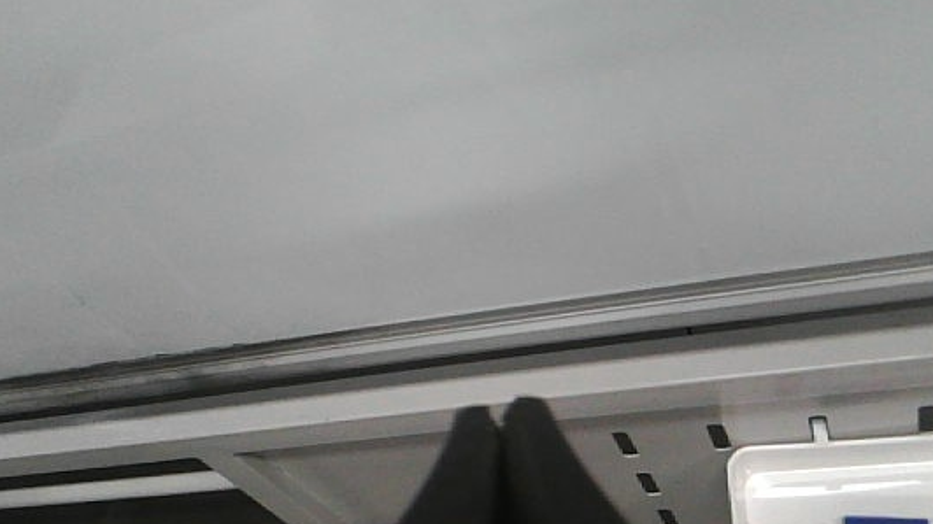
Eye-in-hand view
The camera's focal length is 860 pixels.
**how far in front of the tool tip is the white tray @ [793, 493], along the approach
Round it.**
about 20 centimeters

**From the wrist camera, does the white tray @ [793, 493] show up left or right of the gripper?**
right

